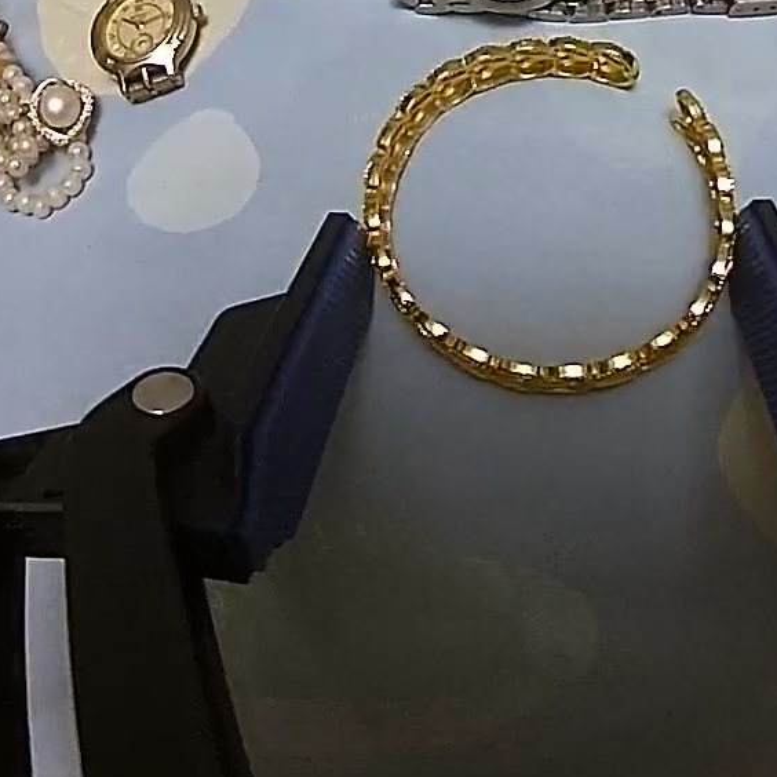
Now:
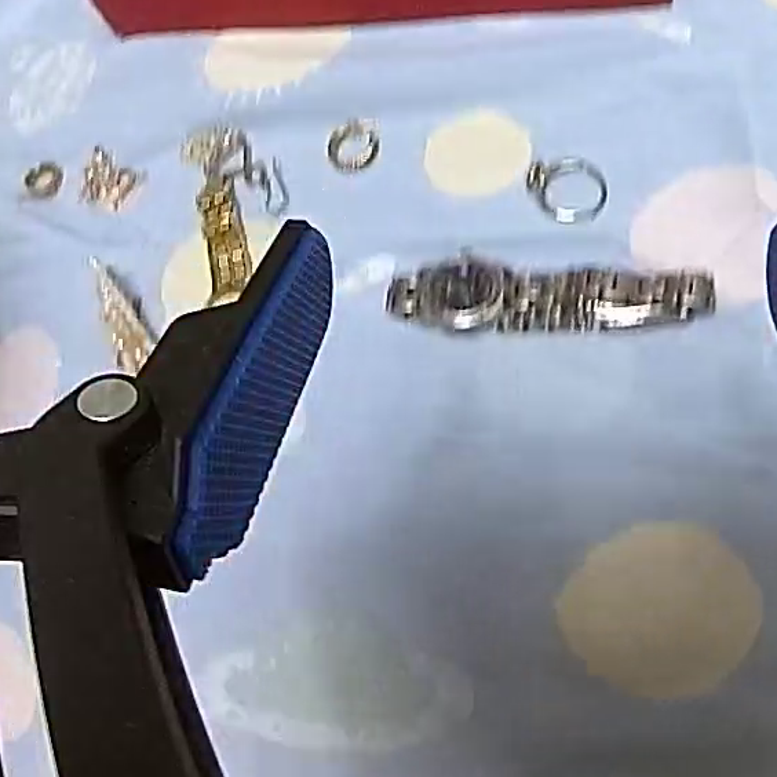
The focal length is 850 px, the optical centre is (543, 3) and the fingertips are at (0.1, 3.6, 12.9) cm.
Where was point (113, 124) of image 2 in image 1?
out of view
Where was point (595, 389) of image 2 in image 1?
[725, 94]
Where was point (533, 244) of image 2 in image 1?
out of view
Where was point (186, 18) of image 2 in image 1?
out of view
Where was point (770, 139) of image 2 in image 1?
out of view
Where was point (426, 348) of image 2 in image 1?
[455, 40]
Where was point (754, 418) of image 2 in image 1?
out of view
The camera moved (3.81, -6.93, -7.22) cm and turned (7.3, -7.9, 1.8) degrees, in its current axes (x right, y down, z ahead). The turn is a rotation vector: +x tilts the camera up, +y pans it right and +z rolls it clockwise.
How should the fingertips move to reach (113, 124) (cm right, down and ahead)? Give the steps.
In image 1: out of view, so can't triangulate
Depth by eye: about 30.5 cm
Right of the camera: about -17.1 cm
Down from the camera: about 4.8 cm
Offset = (right, down, depth) - fingertips = (-17.1, 4.8, 30.5) - (0.1, 3.6, 12.9) = (-17.2, 1.2, 17.6) cm
Between the fingers? no
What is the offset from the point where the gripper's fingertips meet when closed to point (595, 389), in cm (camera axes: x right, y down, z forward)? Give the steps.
In image 1: (725, 94)
Lens distortion: large, but it mostly cancels out here
Without the rotation = (725, 94) rotated by (-7.3, 7.9, -1.8) degrees = (863, 204)
Parallax in x = 863 - 595 = 268 px
Pixels from centre = 863 - 543 = 320 px
Depth = (focal length * move right - pixels from centre * move ahead) / parallax = (850 * 3.81 - 320 * (-7.22)) / 268 = (3238.5 - (-2310.4)) / 268 = 5548.9 / 268 = 20.7 cm
Right of the camera: about 1.4 cm
Down from the camera: about 10.2 cm
Offset = (right, down, depth) - fingertips = (1.4, 10.2, 20.7) - (0.1, 3.6, 12.9) = (1.3, 6.6, 7.8) cm
Between the fingers? no
